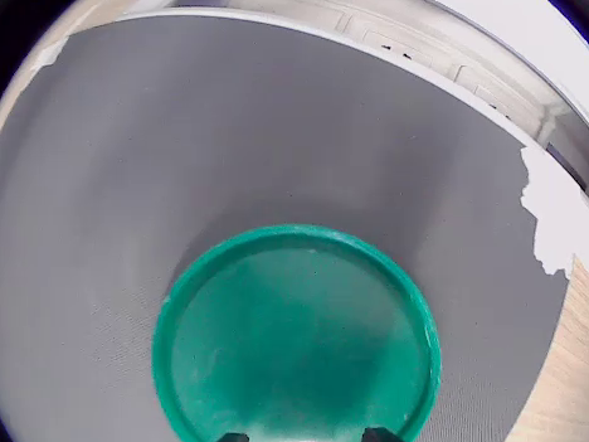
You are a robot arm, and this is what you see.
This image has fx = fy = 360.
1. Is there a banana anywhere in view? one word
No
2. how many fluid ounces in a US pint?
There are 16 US fluid ounces in a US pint.
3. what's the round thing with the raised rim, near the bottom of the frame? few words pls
A green plastic lid or shallow dish
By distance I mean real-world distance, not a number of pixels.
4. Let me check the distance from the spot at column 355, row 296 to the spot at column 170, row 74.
10.5 cm
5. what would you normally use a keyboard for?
It's used for typing text and commands into a computer.
